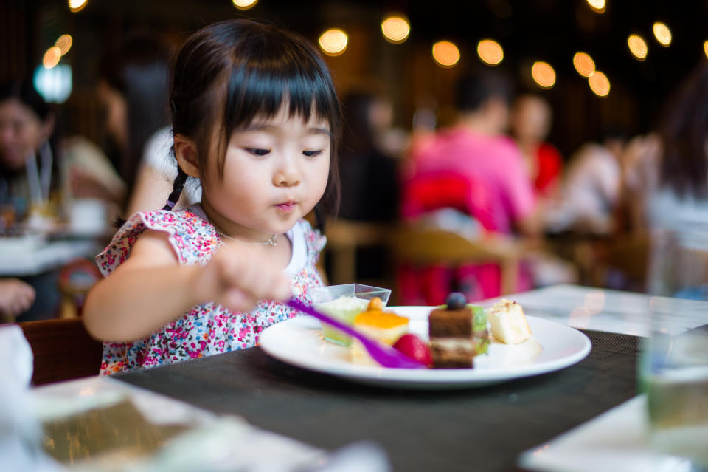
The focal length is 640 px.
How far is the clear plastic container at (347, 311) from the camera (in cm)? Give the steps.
Edges: (310, 295), (390, 295)
Actual size ~ 13.1 cm
Size in the image = 390 - 310 = 80 px
Distance from the camera = focal length * actual size / size in the image = 640 * 13.1 / 80 = 104.8 cm
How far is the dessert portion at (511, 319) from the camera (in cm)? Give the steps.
Edges: (508, 299), (508, 345)
Actual size ~ 7.2 cm
Size in the image = 345 - 299 = 46 px
Distance from the camera = focal length * actual size / size in the image = 640 * 7.2 / 46 = 100.2 cm
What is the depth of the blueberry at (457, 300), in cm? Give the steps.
Edges: (445, 301), (467, 301)
Actual size ~ 3.1 cm
Size in the image = 467 - 445 = 22 px
Distance from the camera = focal length * actual size / size in the image = 640 * 3.1 / 22 = 90.2 cm
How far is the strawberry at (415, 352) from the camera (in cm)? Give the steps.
Edges: (396, 340), (432, 364)
Actual size ~ 5.9 cm
Size in the image = sqrt((432 - 396)**2 + (364 - 340)**2) = 43 px
Distance from the camera = focal length * actual size / size in the image = 640 * 5.9 / 43 = 87.8 cm
